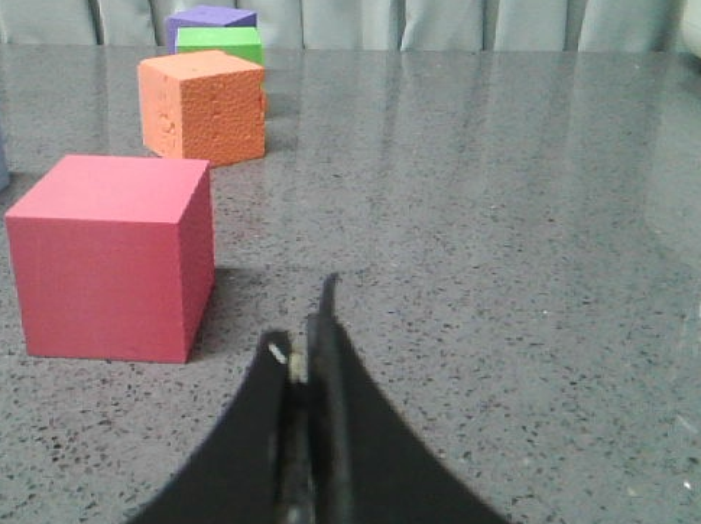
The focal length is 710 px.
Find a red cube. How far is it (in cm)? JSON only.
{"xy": [112, 233], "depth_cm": 24.9}
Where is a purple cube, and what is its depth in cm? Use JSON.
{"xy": [204, 16], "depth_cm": 61.2}
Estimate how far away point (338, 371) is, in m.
0.095
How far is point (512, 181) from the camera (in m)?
0.436
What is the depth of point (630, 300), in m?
0.313
